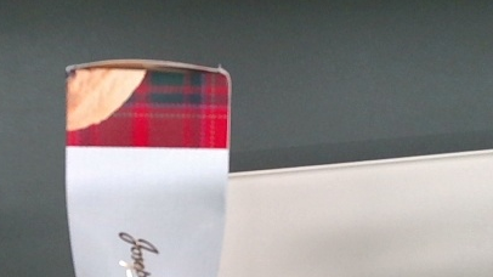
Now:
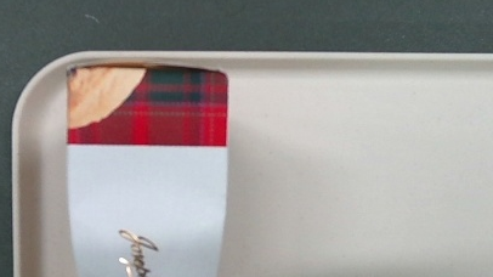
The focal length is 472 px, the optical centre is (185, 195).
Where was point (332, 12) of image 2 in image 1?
[293, 148]
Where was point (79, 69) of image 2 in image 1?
moved
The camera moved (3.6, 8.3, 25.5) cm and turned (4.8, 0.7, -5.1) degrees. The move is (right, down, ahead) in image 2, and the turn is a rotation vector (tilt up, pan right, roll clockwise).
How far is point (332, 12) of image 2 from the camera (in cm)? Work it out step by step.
Match in image 1: (293, 148)
Lens distortion: small
Corrected for the turn = (293, 148) rotated by (-4.8, -0.7, 5.1) degrees = (289, 197)
Parallax in y = 197 − 12 = 185 px
Pixels from centre = 197 − 195 = 2 px
Depth = (focal length × move down − pixels from centre × move ahead) ÷ parallax = (472 × 8.3 − 2 × 25.5) ÷ 185 = (3917.6 − 51) ÷ 185 = 3866.6 ÷ 185 = 20.9 cm
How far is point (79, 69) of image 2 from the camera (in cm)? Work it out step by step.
Match in image 1: it moved, so can't triangulate
Estimated depth ≈ 10.9 cm
